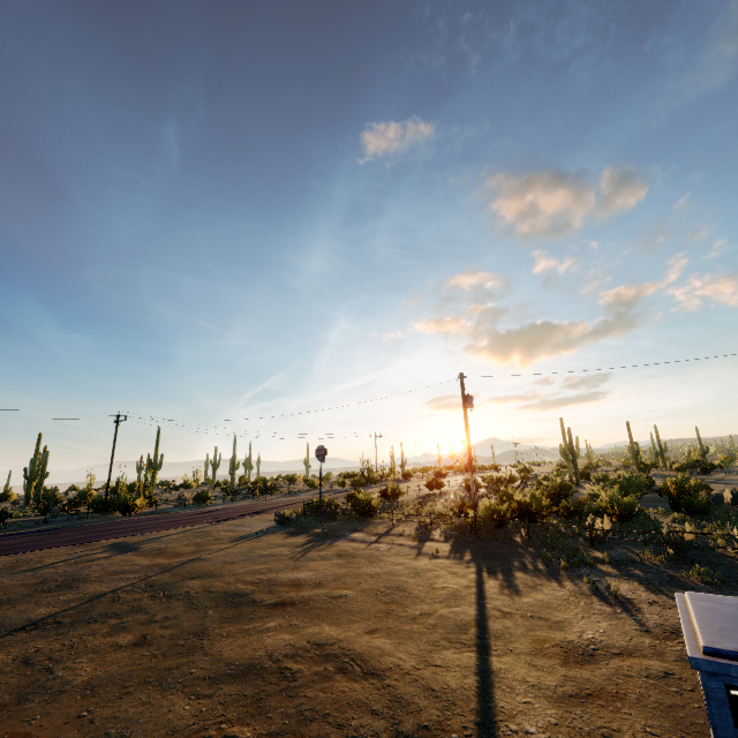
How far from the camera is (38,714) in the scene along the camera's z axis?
578 centimetres

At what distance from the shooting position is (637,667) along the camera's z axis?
646 centimetres

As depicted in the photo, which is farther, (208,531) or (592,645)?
(208,531)

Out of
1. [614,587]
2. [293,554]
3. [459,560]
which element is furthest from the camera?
[293,554]

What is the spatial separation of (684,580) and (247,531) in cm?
1883

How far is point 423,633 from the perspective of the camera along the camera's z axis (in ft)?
26.0

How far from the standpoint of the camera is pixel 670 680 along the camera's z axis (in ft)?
19.9

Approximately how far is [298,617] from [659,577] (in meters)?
10.6

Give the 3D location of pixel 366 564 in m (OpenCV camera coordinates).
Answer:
(-0.10, 7.06, 13.32)

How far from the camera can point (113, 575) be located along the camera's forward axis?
41.6 ft

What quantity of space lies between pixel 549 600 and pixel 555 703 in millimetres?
4606

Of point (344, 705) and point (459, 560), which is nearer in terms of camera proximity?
point (344, 705)

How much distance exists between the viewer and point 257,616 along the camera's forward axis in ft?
29.9

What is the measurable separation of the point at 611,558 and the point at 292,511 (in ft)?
64.3

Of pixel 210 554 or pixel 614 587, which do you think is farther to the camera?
pixel 210 554

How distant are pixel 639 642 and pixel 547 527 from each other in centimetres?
1252

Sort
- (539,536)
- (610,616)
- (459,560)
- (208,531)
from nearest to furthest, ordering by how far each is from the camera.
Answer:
1. (610,616)
2. (459,560)
3. (539,536)
4. (208,531)

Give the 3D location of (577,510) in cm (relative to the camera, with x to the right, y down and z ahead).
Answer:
(1136, 771, 2014)

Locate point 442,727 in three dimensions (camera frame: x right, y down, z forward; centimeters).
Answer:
(102, 498, 514)

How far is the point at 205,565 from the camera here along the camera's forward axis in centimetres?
1342

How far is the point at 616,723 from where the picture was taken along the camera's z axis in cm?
511

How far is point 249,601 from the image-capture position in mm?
10000

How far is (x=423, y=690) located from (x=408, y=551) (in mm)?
9360
